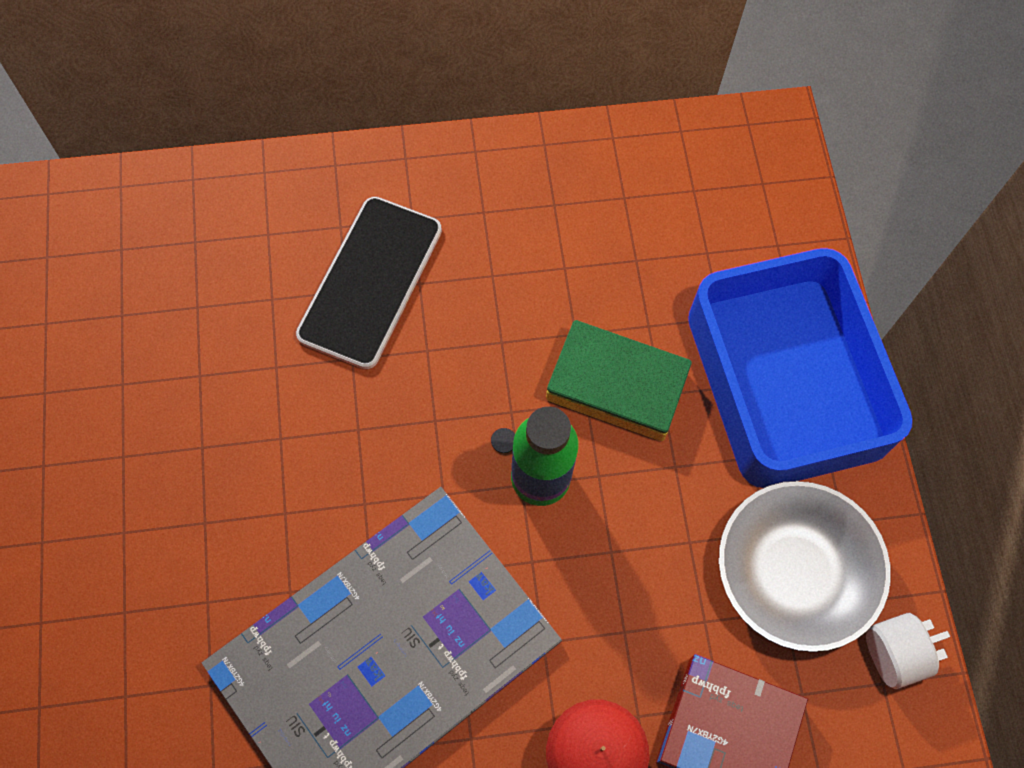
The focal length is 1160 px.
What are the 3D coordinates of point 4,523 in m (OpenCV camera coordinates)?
(-0.377, 0.104, 0.863)

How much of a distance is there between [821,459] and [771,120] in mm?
328

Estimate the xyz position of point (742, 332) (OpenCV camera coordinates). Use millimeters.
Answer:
(185, -41, 931)

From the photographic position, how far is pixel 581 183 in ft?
3.220

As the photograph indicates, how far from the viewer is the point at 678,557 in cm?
86.5

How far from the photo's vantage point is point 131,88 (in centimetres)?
121.6

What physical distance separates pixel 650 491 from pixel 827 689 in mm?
190

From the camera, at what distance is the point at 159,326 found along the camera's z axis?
924 millimetres

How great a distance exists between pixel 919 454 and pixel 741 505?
2.686 ft

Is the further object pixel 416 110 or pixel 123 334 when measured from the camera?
pixel 416 110

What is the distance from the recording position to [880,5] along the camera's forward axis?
86.37 inches

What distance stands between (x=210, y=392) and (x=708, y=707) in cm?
44.2

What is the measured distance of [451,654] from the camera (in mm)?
825

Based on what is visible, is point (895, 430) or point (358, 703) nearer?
point (358, 703)

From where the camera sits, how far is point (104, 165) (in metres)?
0.977

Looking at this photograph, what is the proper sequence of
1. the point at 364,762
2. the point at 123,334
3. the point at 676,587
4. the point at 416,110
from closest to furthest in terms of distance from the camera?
the point at 364,762 < the point at 676,587 < the point at 123,334 < the point at 416,110

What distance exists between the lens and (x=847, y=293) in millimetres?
907

